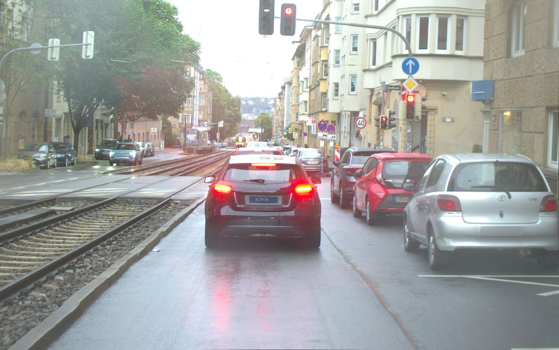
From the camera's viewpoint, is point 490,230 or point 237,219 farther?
point 237,219

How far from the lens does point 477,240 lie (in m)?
12.3

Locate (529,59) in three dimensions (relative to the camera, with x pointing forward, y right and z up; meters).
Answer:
(25.76, 6.51, 2.86)

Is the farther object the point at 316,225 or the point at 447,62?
the point at 447,62

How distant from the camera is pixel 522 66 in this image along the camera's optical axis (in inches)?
1040

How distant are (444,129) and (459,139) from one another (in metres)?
0.82

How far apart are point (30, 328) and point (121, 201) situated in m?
18.8

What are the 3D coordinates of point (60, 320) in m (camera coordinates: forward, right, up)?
(8.00, -1.75, -1.19)

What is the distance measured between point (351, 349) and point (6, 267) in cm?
672

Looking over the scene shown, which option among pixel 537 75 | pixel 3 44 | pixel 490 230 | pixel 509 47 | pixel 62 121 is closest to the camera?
pixel 490 230

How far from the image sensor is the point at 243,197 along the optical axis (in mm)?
14606

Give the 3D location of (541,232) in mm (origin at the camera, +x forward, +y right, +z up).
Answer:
(12259, 3239, -738)

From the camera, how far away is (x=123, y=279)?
442 inches

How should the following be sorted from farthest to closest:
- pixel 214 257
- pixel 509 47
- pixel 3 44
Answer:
pixel 3 44 > pixel 509 47 > pixel 214 257

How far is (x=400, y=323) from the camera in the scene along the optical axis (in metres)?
8.71

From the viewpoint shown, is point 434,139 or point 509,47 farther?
point 434,139

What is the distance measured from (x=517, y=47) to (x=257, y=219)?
49.6 feet

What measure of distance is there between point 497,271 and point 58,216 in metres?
11.4

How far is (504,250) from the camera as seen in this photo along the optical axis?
1244 cm

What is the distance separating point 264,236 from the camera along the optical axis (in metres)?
14.7

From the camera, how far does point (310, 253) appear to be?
47.7ft

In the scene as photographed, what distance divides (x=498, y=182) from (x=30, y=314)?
629 centimetres

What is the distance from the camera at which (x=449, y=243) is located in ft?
40.5
